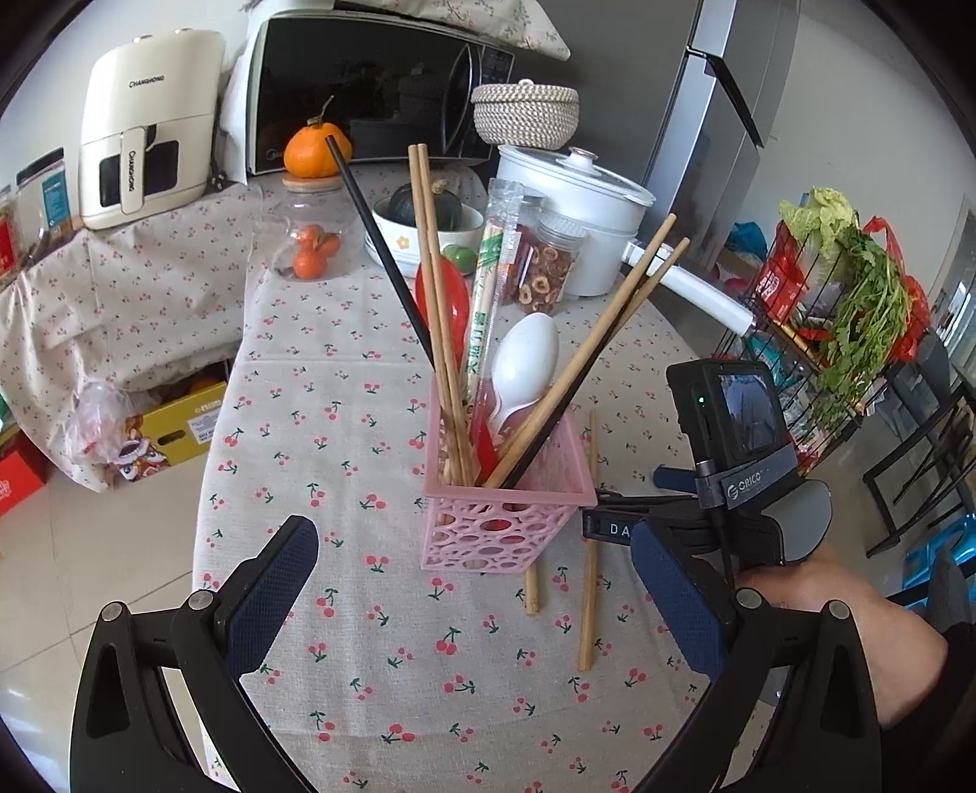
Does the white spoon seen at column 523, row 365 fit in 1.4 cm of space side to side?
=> No
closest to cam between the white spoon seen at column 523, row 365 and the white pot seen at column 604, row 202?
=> The white spoon
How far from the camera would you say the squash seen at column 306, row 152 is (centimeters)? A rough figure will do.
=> Approx. 32 cm
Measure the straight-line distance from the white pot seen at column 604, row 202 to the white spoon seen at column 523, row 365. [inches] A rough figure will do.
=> Approx. 13 in
